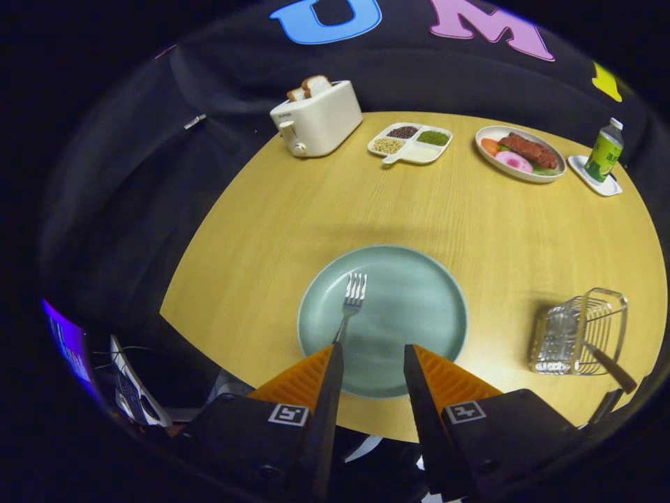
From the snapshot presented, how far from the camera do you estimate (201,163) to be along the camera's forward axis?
2.452 ft

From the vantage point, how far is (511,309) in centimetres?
20.6

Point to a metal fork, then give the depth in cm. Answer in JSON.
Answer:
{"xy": [351, 299], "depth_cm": 27.8}

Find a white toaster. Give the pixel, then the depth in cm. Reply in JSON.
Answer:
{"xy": [317, 117], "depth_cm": 39.3}

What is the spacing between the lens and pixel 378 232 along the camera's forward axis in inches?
12.97

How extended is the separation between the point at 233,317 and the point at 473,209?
0.43 meters

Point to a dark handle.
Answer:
[613, 369]

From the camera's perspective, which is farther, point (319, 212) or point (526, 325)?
point (319, 212)

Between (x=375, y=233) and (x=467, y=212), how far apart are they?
14.7 cm

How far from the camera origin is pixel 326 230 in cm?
36.5

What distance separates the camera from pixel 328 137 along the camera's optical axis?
44.7 cm

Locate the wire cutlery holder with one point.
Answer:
(578,331)

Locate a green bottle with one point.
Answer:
[604,150]

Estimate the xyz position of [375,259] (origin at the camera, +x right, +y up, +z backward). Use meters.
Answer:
(0.051, -0.012, -0.289)

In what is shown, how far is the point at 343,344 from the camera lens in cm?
25.5

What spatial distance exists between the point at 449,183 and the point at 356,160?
20.5 cm

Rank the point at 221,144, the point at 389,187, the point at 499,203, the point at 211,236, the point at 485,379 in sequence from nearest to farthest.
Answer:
the point at 485,379, the point at 499,203, the point at 389,187, the point at 211,236, the point at 221,144

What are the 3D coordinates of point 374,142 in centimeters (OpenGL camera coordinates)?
(7.6, 27.5, -44.6)

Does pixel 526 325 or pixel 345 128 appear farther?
pixel 345 128

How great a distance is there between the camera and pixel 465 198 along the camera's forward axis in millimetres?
312

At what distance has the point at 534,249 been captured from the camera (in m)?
0.23

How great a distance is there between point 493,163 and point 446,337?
361mm

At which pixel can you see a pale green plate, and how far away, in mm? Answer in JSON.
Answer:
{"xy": [410, 293], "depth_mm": 261}
